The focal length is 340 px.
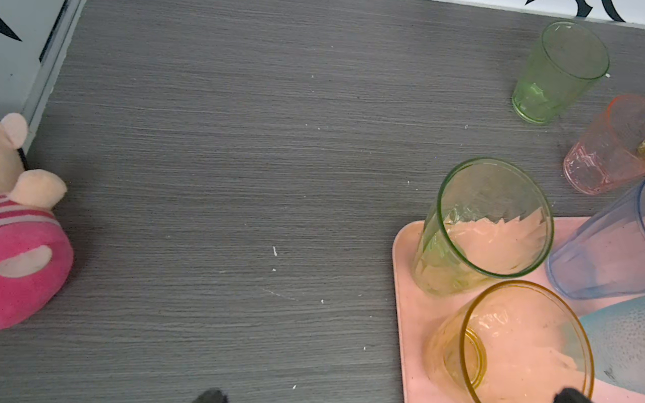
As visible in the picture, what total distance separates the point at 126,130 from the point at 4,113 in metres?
0.15

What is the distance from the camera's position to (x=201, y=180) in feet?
1.28

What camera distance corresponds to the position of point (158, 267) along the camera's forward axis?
0.35 meters

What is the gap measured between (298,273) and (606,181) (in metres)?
0.37

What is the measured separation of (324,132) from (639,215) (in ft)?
1.04

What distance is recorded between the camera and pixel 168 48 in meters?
0.47

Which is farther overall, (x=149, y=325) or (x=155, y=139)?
(x=155, y=139)

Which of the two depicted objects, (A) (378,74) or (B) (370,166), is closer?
(B) (370,166)

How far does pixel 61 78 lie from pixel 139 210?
18.8 cm

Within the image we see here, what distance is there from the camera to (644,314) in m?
0.21

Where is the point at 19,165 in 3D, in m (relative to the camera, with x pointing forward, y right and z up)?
(0.346, -0.253, 0.026)

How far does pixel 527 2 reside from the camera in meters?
0.53

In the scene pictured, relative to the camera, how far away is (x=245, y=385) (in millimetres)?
306

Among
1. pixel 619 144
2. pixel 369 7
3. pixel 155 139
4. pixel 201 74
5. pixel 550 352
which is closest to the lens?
pixel 550 352

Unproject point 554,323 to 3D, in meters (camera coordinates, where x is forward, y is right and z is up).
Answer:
(0.191, 0.150, -0.074)

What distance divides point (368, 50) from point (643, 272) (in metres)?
0.40

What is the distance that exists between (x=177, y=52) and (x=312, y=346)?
370 mm

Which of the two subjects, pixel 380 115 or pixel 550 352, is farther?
pixel 380 115

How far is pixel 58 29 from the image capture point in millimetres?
507

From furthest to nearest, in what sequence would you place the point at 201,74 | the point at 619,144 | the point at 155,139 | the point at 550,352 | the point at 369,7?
the point at 369,7, the point at 201,74, the point at 155,139, the point at 619,144, the point at 550,352

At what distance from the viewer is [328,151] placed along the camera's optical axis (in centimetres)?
40.2

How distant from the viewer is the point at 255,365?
0.31 m

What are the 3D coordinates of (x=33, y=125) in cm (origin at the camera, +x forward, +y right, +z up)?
(42.1, -29.5, 7.2)
